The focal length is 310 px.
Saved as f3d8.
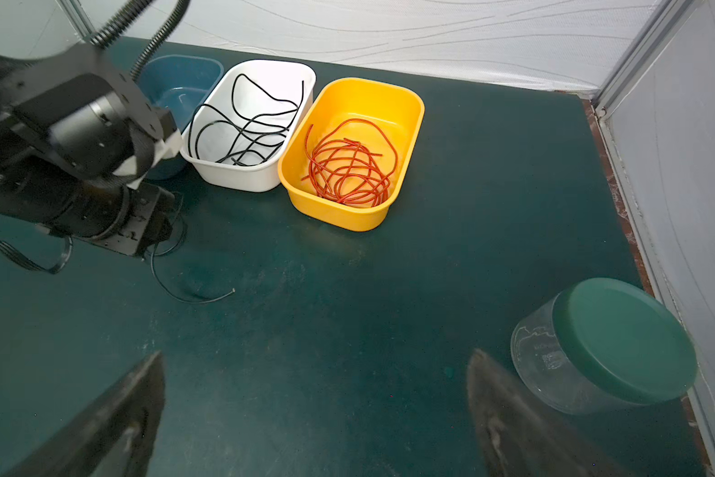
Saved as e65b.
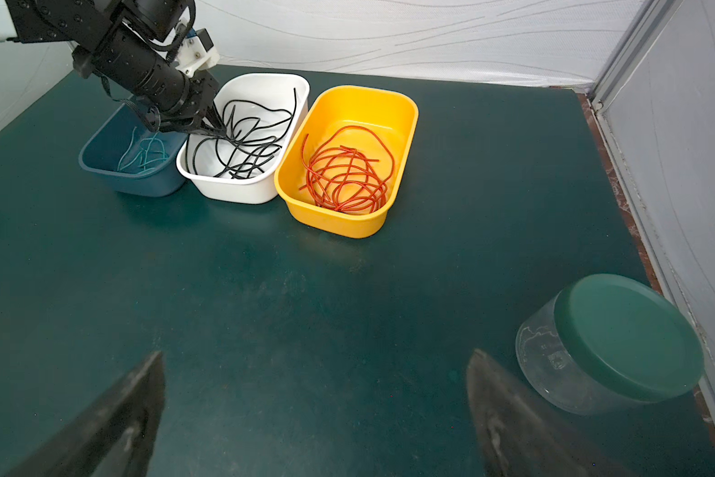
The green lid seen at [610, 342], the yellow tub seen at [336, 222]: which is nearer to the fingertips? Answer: green lid
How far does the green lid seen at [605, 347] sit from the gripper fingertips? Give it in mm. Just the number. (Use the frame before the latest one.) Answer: 251
